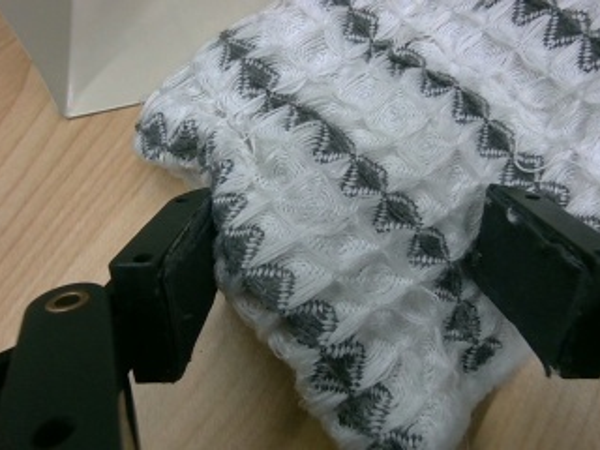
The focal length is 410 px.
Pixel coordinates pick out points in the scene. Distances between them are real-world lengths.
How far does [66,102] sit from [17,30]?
4.2 centimetres

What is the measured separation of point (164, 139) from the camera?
10.4 cm

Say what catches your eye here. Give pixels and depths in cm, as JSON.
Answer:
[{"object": "cloth", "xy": [415, 169], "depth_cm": 8.7}]

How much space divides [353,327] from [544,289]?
1.42 inches

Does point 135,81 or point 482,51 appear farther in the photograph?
point 135,81

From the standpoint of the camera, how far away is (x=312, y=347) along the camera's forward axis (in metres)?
0.078

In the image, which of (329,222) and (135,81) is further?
(135,81)

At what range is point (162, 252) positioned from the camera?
0.070m

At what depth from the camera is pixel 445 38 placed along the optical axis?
0.103 meters

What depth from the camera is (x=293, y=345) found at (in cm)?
7.9

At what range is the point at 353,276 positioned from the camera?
80 millimetres

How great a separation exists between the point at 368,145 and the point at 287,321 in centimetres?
4.1

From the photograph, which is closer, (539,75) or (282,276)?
(282,276)

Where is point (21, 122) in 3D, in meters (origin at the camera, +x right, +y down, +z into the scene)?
(-0.094, -0.035, 0.142)

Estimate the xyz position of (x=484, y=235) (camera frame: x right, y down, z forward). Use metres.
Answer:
(0.041, 0.002, 0.089)

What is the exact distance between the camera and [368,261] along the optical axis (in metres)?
0.081

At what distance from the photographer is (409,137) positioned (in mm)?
90
